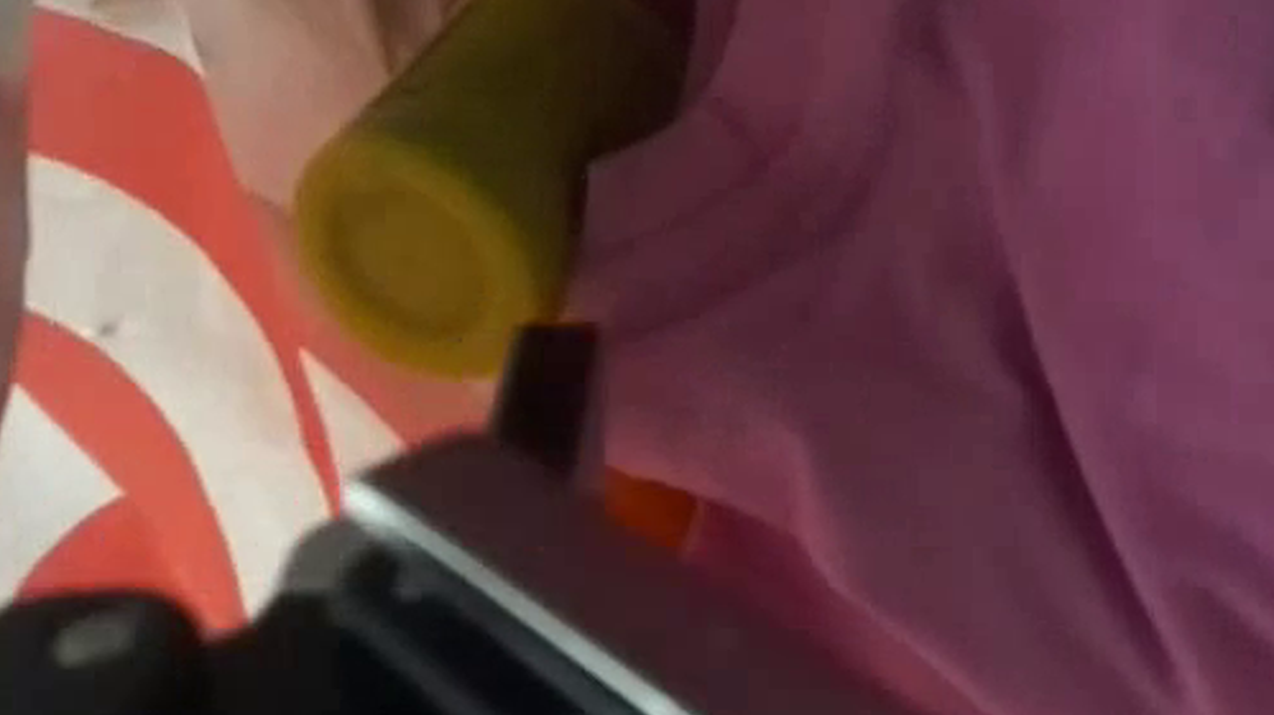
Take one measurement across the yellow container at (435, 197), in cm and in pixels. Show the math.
True size ≈ 3.1 cm
Opposite edges: (389, 87), (577, 219)
Size in the image = √((577 - 389)² + (219 - 87)²) = 230 px
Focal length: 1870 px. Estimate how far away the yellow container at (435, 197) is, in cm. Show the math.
Distance = focal length × true size / size in the image = 1870 × 3.1 / 230 = 25.2 cm
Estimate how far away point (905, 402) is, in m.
0.223
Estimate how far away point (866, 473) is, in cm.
22.4
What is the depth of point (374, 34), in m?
0.294
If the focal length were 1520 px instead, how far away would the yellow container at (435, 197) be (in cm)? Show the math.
Distance = focal length × true size / size in the image = 1520 × 3.1 / 230 = 20.5 cm
